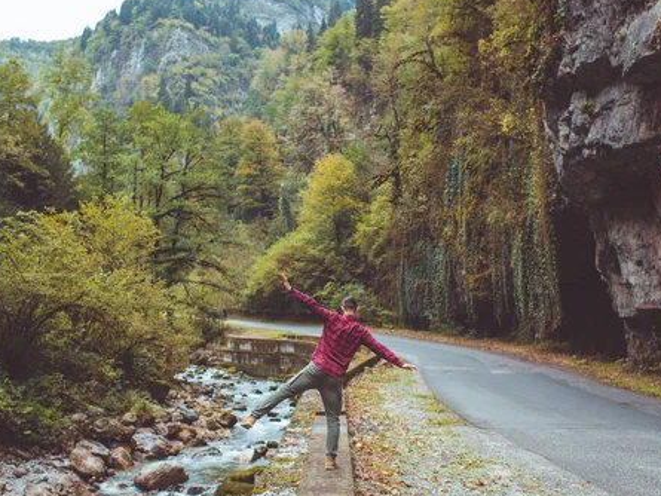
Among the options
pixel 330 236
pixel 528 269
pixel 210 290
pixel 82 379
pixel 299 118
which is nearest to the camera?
pixel 82 379

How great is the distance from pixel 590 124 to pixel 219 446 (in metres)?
12.4

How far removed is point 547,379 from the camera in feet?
47.3

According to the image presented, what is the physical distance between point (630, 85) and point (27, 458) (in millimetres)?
15431

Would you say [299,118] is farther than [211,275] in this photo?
Yes

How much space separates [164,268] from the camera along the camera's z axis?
1083 inches

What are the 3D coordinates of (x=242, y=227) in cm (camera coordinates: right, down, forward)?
(-846, -193, 5711)

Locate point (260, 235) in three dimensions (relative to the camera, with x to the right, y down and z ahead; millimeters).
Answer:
(-7279, -1312, 61673)

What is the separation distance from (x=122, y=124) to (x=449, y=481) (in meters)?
28.6

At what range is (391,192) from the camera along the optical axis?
3723 cm

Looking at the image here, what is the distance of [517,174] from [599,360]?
7.79 m

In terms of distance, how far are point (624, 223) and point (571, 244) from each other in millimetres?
4236

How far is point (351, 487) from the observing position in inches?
223

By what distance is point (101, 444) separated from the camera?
1194cm

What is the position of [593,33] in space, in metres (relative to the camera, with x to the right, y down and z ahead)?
(6.80, -5.54, 15.15)

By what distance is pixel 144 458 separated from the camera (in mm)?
11982

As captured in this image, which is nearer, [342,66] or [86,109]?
[86,109]

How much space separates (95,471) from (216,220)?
2058 centimetres

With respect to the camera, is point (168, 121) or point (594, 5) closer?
point (594, 5)

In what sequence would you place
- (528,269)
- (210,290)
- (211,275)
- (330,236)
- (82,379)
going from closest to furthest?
(82,379) → (528,269) → (210,290) → (211,275) → (330,236)

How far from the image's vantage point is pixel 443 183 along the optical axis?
28.7m

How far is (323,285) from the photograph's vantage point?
44.3 meters

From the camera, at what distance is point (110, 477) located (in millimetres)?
10463
